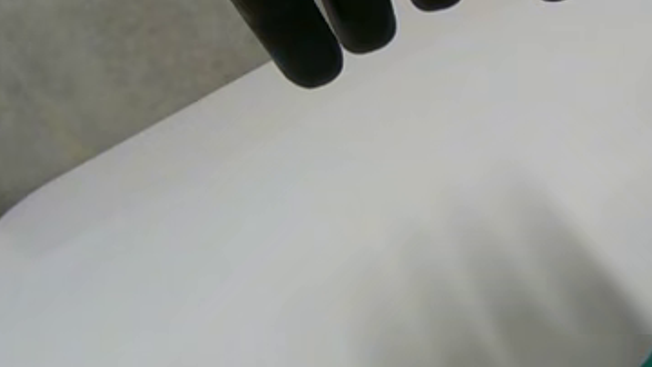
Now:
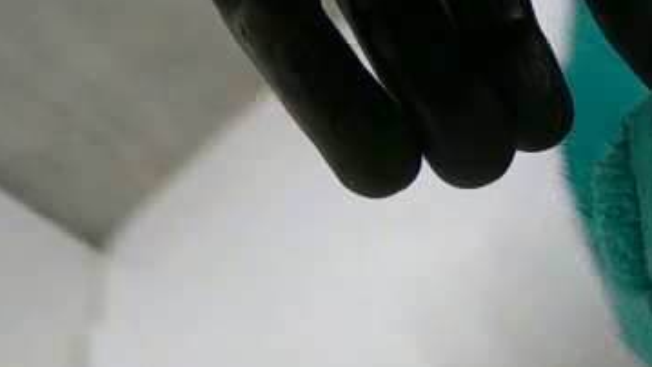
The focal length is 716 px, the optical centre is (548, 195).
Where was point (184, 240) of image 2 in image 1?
[74, 239]
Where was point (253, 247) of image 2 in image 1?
[136, 278]
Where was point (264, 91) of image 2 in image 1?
[227, 81]
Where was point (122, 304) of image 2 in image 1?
out of view
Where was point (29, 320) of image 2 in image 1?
out of view
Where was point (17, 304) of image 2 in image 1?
out of view
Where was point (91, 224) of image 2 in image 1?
out of view
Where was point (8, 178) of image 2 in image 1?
out of view
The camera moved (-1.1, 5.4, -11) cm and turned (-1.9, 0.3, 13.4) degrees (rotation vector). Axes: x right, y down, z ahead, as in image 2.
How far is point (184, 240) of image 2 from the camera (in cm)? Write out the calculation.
In image 1: (74, 239)
Lens distortion: small
Corrected for the turn = (74, 239) rotated by (1.9, -0.3, -13.4) degrees = (91, 324)
Disparity in x = 91 - 184 = -93 px
Pixels from centre = 91 - 548 = -457 px
Depth = (focal length · move right - pixels from centre · move ahead) / disparity = (716 · (-1.1) - (-457) · (-11)) / (-93) = (-787.6 - 5027) / (-93) = -5814.6 / (-93) = 62.5 cm
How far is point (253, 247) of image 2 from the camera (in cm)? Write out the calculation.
In image 1: (136, 278)
Lens distortion: small
Corrected for the turn = (136, 278) rotated by (1.9, -0.3, -13.4) degrees = (161, 348)
Disparity in y = 348 - 247 = 101 px
Pixels from centre = 348 - 195 = 153 px
Depth = (focal length · move down - pixels from centre · move ahead) / disparity = (716 · 5.4 - 153 · (-11)) / 101 = (3866.4 - (-1683)) / 101 = 5549.4 / 101 = 54.9 cm
